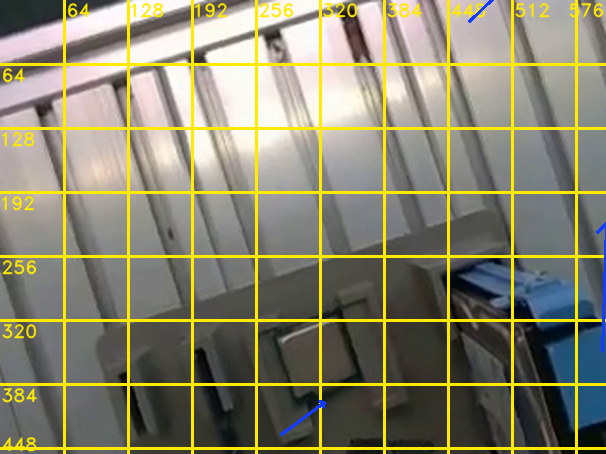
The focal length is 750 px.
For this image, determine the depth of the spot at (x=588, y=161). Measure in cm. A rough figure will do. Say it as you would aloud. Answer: Thirty-eight centimetres
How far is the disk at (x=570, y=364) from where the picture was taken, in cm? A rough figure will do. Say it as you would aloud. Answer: Twenty-two centimetres
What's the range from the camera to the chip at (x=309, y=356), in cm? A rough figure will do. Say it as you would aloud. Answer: Thirty-six centimetres
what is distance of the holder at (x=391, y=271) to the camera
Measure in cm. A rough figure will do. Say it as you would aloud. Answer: Thirty-seven centimetres
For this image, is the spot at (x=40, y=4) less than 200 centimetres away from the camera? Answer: Yes
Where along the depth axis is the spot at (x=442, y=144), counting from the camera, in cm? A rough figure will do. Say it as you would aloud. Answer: Thirty-eight centimetres
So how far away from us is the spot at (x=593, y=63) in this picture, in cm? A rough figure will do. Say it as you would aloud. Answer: Thirty-eight centimetres
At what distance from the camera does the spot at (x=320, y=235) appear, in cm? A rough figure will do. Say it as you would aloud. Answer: Thirty-eight centimetres
